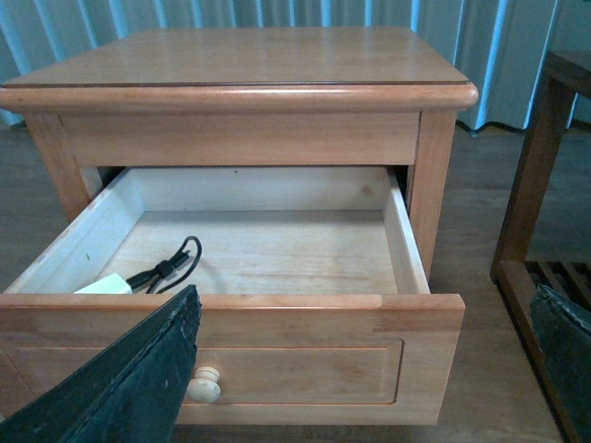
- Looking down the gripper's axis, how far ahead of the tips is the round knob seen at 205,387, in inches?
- About 4.2 inches
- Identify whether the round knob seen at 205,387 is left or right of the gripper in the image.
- Left
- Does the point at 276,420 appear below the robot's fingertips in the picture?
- Yes
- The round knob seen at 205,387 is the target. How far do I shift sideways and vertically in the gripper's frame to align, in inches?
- 3.7 inches to the left, then 7.3 inches down
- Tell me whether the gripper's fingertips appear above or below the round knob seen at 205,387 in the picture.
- Above
